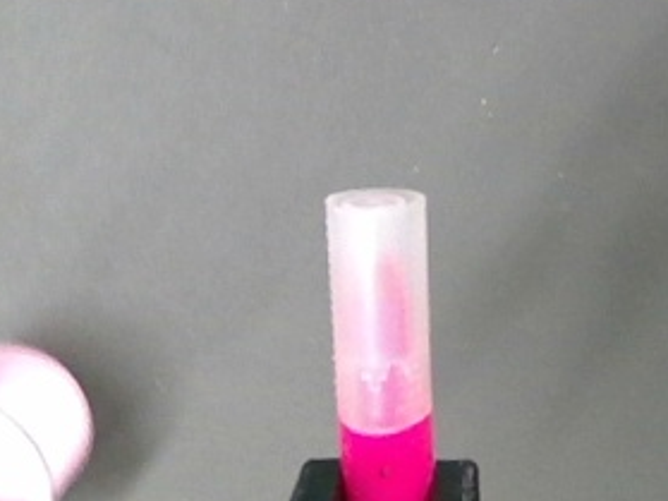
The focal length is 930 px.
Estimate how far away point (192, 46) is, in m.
0.46
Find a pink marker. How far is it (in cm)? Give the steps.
Pixel: (377, 228)
Opposite edges: (343, 480), (432, 477)
Size in pixels = sqrt((432 - 343)^2 + (480 - 477)^2) = 89 px
True size: about 1.4 cm
Distance from the camera = focal length * true size / size in pixels = 930 * 1.4 / 89 = 14.6 cm
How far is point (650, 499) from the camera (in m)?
0.53
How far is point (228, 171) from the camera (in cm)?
47.3
